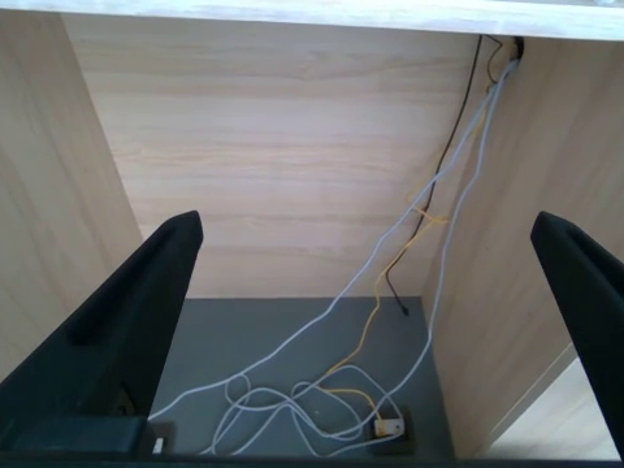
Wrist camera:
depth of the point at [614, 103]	47.3 centimetres.
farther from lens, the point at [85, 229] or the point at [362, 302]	The point at [362, 302].
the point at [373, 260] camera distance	105.0 centimetres.
